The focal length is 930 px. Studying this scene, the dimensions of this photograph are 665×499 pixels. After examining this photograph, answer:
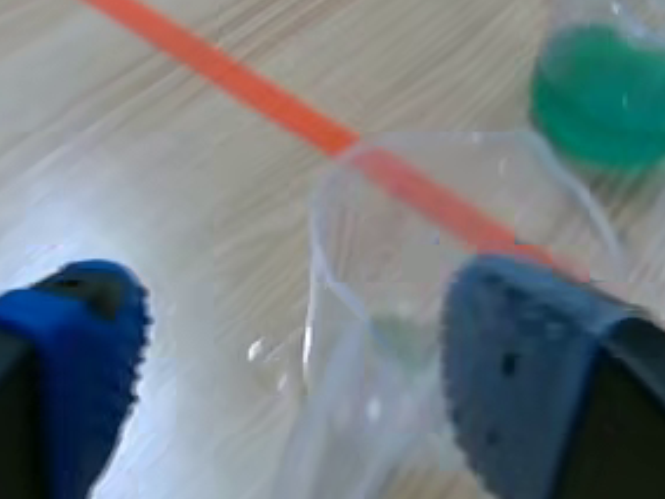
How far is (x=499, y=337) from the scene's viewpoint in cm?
13.9

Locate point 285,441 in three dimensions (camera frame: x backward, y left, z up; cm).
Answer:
(-32.4, 1.7, -6.7)

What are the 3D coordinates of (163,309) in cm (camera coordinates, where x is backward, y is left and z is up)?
(-35.2, 6.6, -2.3)

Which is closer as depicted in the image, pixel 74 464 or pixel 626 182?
pixel 74 464

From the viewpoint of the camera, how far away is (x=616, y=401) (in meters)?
0.112

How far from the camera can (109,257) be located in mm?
364

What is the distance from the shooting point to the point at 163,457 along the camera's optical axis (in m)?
0.312

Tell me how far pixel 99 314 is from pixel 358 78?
1.161ft

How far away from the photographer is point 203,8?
0.478m

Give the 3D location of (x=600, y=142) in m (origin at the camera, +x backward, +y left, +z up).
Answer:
(-0.432, -0.119, 0.048)

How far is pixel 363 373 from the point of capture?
25.7 cm

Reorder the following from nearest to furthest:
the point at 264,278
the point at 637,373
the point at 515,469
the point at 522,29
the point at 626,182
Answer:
1. the point at 637,373
2. the point at 515,469
3. the point at 264,278
4. the point at 626,182
5. the point at 522,29

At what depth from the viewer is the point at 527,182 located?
1.399ft

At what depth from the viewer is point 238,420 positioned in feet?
1.070

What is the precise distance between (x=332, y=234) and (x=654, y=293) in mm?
153

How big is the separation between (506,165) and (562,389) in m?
0.315

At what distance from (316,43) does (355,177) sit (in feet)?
0.583

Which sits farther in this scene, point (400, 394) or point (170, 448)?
point (170, 448)

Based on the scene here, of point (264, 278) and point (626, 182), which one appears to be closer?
point (264, 278)

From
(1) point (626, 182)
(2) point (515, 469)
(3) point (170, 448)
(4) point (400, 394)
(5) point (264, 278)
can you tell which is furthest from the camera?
(1) point (626, 182)

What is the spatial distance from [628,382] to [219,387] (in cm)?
23.9

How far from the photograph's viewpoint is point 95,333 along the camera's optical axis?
0.117 meters
